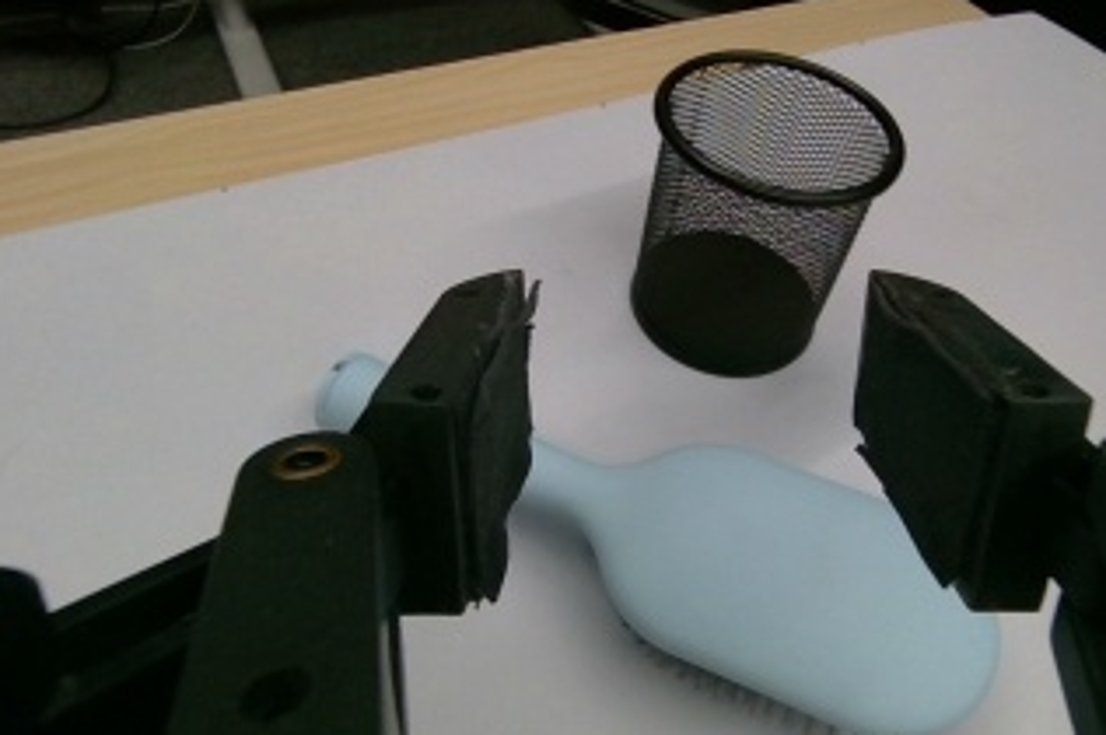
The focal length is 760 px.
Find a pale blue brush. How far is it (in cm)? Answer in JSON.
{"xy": [764, 568], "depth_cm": 22.0}
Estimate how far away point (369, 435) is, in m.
0.076
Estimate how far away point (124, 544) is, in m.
0.236
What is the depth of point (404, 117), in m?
0.432
